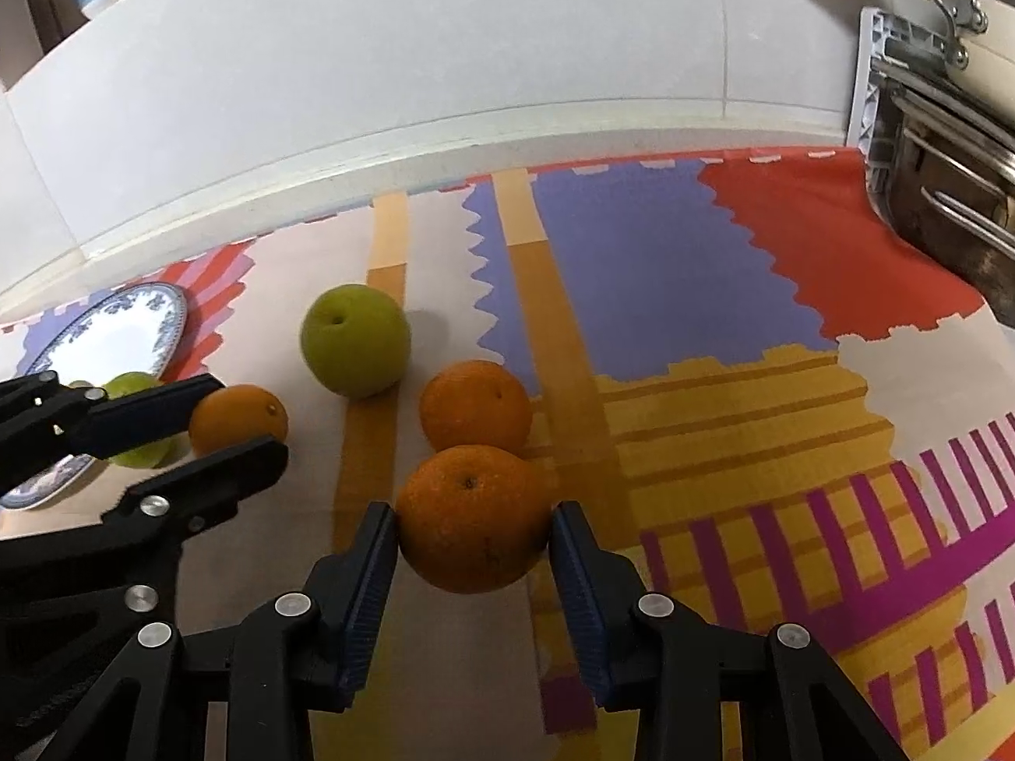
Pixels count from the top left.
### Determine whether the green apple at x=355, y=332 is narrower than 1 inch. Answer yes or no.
no

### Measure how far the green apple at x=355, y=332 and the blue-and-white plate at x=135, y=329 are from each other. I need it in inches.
9.5

